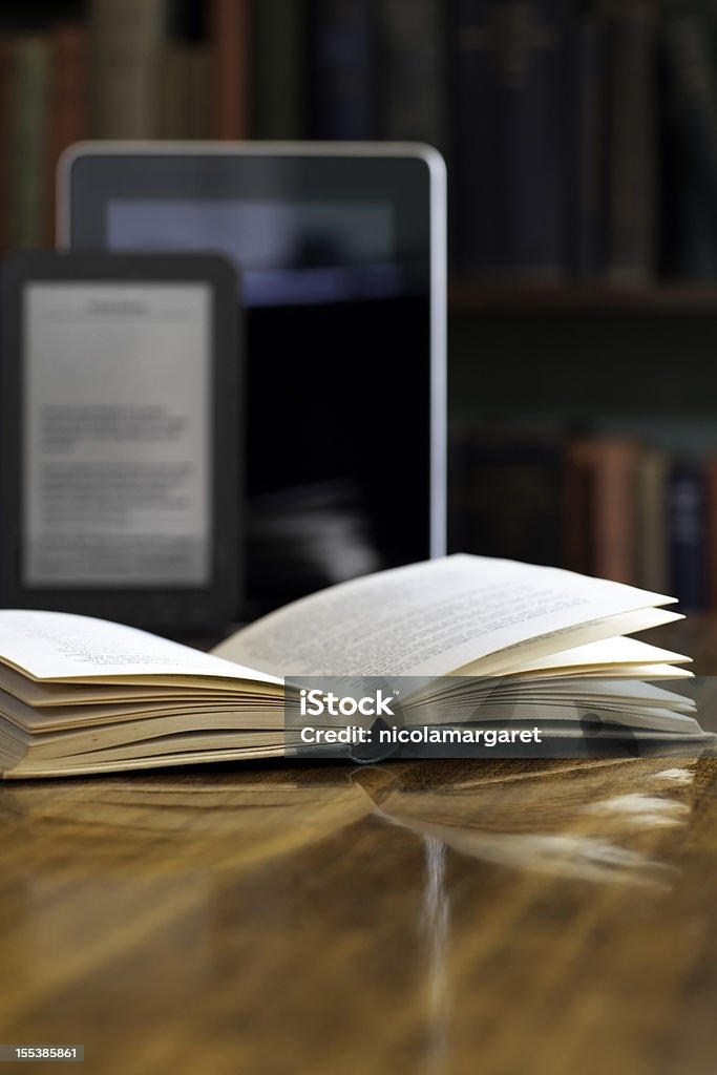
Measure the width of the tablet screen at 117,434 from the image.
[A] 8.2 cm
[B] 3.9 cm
[A]
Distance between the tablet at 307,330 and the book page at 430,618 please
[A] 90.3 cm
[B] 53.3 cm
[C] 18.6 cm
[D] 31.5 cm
[D]
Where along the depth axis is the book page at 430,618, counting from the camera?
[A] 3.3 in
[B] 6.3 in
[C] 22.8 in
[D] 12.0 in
[C]
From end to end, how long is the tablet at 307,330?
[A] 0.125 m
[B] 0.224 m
[B]
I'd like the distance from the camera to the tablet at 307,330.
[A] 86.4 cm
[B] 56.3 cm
[A]
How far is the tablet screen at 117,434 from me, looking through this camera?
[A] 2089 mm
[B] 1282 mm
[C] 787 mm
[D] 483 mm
[C]
